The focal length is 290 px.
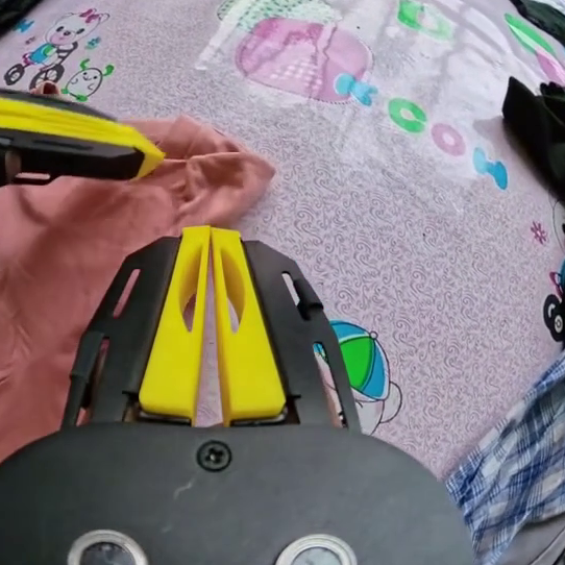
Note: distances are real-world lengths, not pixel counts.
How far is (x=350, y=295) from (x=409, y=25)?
0.304 meters

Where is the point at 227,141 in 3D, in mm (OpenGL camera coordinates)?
(-32, 90, -170)

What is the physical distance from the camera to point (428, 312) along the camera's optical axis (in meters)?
0.184

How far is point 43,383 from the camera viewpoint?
136 millimetres

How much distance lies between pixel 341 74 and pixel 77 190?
8.95 inches

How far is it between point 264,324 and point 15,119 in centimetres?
12.5

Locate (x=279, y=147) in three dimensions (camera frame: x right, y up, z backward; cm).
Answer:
(0.1, 9.2, -18.9)

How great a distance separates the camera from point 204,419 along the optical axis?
0.157 meters

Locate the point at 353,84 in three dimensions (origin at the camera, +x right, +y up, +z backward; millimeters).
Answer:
(68, 156, -206)

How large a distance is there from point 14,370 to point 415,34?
1.522ft

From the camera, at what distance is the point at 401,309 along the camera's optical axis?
18.2 cm

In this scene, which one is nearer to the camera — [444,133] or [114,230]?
[114,230]

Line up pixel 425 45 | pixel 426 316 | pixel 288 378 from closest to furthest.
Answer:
pixel 288 378 → pixel 426 316 → pixel 425 45

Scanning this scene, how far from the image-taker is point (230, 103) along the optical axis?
0.625 feet

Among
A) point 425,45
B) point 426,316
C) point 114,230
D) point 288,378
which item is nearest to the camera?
point 288,378

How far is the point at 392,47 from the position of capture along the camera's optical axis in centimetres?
22.2

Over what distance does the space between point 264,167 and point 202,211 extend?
0.047 meters

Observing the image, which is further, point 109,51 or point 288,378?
point 109,51

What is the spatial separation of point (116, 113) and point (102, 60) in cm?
8.3

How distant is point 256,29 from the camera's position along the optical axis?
20.7 centimetres

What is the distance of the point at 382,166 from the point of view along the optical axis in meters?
0.197

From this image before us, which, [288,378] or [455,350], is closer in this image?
[288,378]

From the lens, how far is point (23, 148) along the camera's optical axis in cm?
7.0
